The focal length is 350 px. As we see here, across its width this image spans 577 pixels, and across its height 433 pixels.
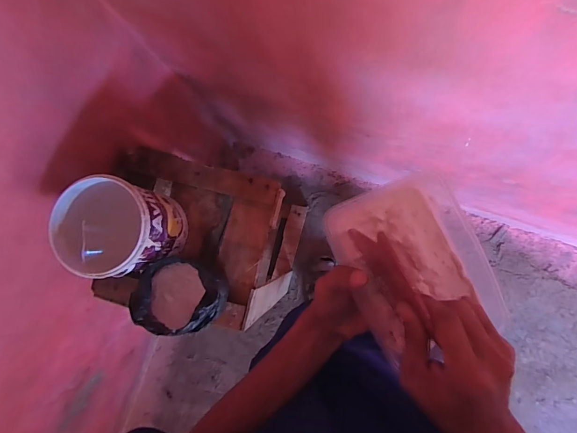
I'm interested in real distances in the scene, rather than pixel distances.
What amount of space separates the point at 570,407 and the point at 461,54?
4.559 ft

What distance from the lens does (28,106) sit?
2.135 ft

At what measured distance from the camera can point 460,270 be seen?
35.0cm

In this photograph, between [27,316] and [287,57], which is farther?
[27,316]

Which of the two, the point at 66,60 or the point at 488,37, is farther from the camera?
the point at 66,60

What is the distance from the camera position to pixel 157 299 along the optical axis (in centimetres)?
76.7

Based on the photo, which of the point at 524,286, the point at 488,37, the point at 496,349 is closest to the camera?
the point at 496,349

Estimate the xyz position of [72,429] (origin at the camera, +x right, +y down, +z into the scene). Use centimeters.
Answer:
(-64.7, 63.9, 110.7)

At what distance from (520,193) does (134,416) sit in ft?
5.053

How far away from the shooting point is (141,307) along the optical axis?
2.336ft

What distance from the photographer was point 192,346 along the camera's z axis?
140.9 centimetres

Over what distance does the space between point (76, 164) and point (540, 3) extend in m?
0.836

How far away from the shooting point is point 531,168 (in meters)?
0.730

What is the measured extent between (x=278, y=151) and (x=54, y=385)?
3.335 ft

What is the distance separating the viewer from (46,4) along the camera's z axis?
62.3 cm

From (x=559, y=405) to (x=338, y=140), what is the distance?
1.224 m

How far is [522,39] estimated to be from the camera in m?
0.389

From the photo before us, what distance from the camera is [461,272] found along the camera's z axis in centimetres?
35.0

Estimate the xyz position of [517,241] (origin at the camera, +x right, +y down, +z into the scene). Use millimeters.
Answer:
(852, 93, 1263)

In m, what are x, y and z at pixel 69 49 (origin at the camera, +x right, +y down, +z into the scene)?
(-0.402, -0.307, 0.681)

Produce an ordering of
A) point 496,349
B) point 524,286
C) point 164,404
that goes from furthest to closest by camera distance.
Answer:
point 164,404 > point 524,286 > point 496,349

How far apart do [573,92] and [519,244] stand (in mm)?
988

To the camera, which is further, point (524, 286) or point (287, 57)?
point (524, 286)
